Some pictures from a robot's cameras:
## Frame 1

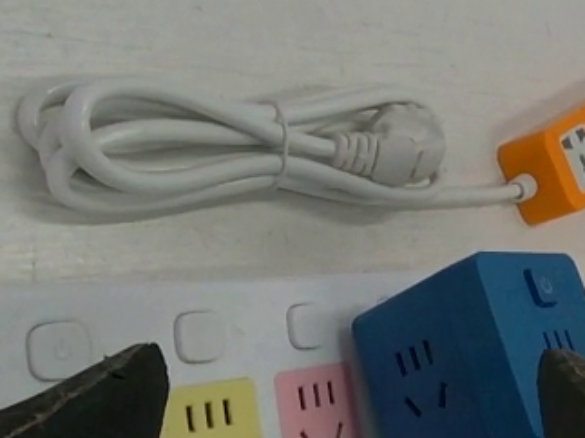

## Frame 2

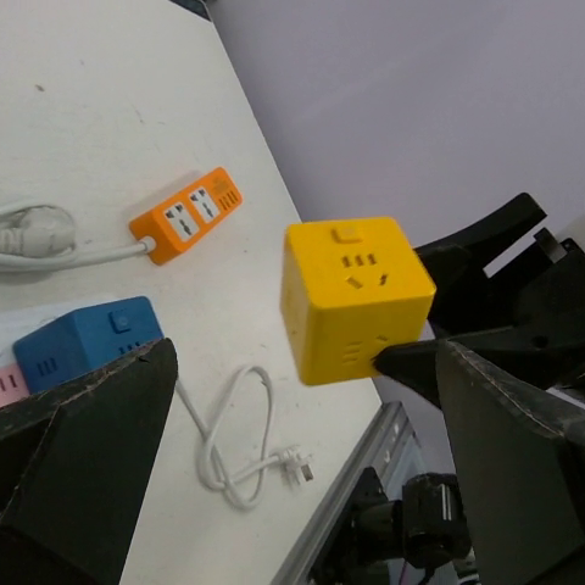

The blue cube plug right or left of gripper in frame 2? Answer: left
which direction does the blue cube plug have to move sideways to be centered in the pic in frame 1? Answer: left
